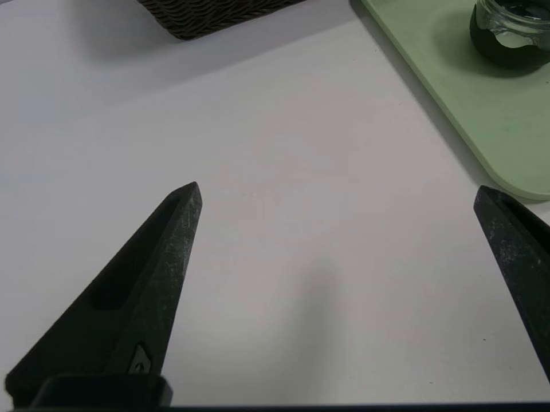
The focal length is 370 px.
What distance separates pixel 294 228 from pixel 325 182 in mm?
39

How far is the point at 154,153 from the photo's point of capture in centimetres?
29.8

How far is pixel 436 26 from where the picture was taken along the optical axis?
302 mm

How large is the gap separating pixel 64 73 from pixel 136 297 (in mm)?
360

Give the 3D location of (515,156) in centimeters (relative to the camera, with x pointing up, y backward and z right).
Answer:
(3.4, -23.5, 16.3)

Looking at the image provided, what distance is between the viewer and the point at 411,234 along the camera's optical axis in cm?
22.8

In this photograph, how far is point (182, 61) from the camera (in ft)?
1.116

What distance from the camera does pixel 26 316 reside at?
0.256m

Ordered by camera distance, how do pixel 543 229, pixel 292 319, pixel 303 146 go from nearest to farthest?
pixel 543 229
pixel 292 319
pixel 303 146

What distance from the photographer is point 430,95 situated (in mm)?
274

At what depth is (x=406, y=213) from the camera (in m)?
0.235

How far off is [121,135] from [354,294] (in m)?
0.225

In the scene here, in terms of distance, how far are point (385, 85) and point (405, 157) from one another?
0.227ft

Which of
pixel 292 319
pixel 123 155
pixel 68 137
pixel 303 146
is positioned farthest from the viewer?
pixel 68 137

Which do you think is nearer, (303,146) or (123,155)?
(303,146)

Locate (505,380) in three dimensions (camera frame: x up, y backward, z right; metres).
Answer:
(-0.093, -0.183, 0.122)

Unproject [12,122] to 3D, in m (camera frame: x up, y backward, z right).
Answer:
(0.073, -0.344, -0.227)

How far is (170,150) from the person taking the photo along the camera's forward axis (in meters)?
0.296

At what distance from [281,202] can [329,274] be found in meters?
0.061

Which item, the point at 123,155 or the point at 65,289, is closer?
the point at 65,289

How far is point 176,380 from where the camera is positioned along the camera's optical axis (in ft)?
0.716

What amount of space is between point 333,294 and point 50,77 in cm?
32.9

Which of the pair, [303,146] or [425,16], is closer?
[303,146]
